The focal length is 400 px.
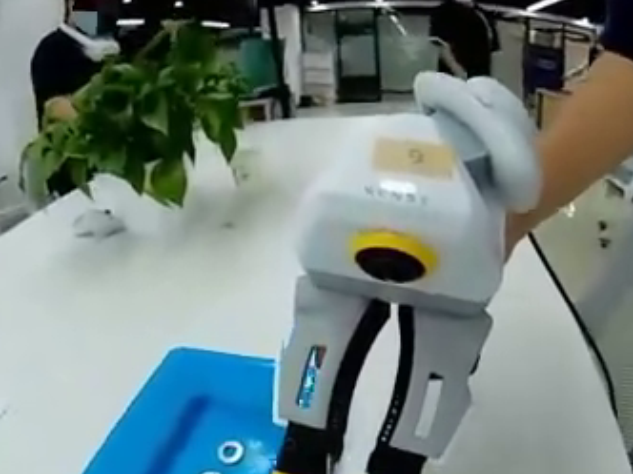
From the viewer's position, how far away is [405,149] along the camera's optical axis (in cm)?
12.5

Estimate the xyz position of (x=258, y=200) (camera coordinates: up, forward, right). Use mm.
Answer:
(71, 769, -111)

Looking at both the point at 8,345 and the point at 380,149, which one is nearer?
the point at 380,149

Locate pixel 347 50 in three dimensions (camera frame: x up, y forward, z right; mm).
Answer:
(3048, 6031, 486)

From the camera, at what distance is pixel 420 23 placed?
220.39 inches

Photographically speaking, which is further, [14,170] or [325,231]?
[14,170]

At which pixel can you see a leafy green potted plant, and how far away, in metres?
[138, 124], 0.529 metres

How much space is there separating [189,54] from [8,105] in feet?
9.300

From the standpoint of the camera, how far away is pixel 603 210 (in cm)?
261.4

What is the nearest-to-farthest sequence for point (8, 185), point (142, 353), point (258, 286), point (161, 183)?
1. point (142, 353)
2. point (258, 286)
3. point (161, 183)
4. point (8, 185)

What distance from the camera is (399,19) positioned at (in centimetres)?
564.6

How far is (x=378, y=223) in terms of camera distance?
0.117 m

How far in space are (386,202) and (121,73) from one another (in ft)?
2.114

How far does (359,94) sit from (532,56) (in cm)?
286.7

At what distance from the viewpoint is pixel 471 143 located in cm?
12.8

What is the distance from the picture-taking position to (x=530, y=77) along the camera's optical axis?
17.075 ft

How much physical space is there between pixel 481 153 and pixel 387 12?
664.7 cm

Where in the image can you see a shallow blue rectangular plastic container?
(155,473)

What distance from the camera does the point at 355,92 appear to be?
6.281m
